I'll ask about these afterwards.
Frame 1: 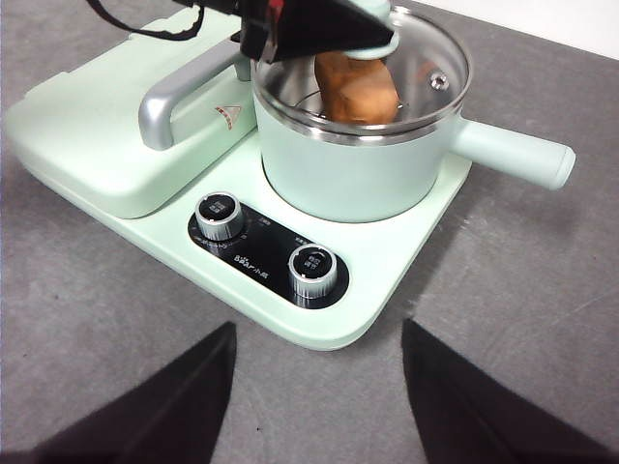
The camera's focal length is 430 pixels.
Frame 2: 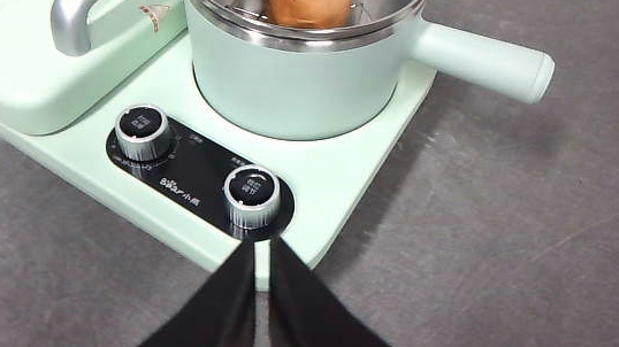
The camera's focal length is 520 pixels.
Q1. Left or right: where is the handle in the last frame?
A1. right

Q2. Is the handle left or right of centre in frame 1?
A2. right

